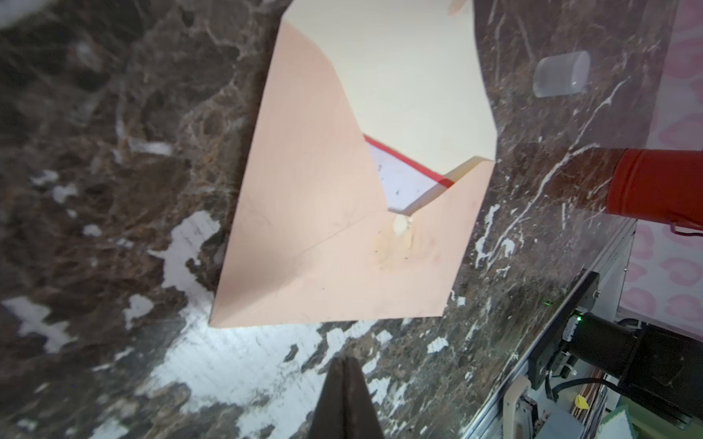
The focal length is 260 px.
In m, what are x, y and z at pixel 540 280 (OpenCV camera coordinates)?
(0.222, 0.067, 0.315)

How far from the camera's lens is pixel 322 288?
0.432ft

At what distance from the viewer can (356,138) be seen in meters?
0.123

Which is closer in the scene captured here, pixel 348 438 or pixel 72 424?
pixel 348 438

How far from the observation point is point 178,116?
8.5 centimetres

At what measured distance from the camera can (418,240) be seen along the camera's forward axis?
6.37 inches

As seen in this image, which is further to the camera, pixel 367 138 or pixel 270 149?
pixel 367 138

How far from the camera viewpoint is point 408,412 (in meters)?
0.212

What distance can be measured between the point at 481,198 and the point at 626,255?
0.578m

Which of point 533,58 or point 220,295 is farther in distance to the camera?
point 533,58

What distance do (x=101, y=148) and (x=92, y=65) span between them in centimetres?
2.1

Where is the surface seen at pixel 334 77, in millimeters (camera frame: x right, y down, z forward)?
(-7, -55, 110)

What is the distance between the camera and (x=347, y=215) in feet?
0.423

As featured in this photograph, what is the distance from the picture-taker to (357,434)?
0.061m

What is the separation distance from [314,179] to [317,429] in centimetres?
8.3

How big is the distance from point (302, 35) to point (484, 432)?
422 mm

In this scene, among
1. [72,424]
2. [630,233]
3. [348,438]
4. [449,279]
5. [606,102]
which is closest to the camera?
[348,438]

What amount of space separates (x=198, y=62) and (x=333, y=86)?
0.050 m

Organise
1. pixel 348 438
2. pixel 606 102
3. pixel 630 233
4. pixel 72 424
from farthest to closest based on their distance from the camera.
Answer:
pixel 630 233, pixel 606 102, pixel 72 424, pixel 348 438

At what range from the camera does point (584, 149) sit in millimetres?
294

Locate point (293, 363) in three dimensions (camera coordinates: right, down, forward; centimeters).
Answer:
(-3.0, 6.9, 13.4)

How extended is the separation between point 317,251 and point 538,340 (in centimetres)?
38.5

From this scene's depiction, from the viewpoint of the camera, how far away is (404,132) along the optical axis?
0.458ft
